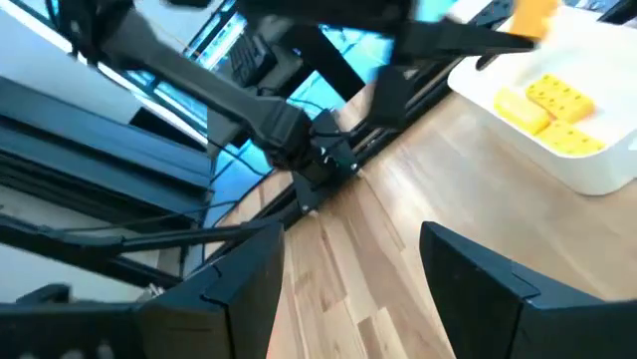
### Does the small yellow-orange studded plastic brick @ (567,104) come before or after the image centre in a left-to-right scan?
after

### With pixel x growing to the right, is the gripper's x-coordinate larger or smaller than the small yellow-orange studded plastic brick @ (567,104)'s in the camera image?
smaller

